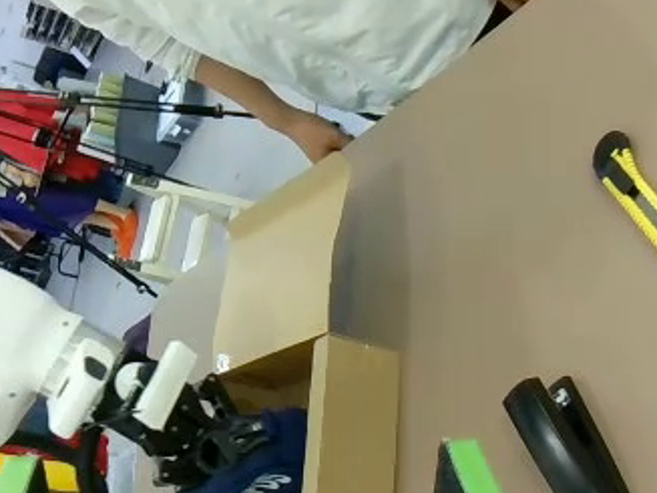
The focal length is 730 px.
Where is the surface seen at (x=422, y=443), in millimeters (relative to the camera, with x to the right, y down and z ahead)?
(87, 174, 632)

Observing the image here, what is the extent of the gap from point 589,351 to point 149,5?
0.60 meters

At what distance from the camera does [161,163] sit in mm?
3930

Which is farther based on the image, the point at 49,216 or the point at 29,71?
the point at 29,71

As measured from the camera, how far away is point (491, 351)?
591mm

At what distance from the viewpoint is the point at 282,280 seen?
76.2 cm

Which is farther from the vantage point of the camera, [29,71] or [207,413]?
[29,71]

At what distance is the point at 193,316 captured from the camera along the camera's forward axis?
1149 mm

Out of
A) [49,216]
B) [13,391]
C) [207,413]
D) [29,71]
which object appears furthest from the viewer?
[29,71]

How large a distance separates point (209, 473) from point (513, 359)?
30.5cm

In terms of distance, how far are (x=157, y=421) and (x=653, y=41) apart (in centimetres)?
50.9

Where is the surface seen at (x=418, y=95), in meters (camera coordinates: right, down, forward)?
(0.099, -0.161, 0.767)

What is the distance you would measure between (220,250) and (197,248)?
2101mm

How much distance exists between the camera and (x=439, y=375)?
0.64 m

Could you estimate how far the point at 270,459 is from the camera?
2.104 feet

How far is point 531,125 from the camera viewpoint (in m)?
0.61

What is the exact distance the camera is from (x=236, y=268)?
873 millimetres
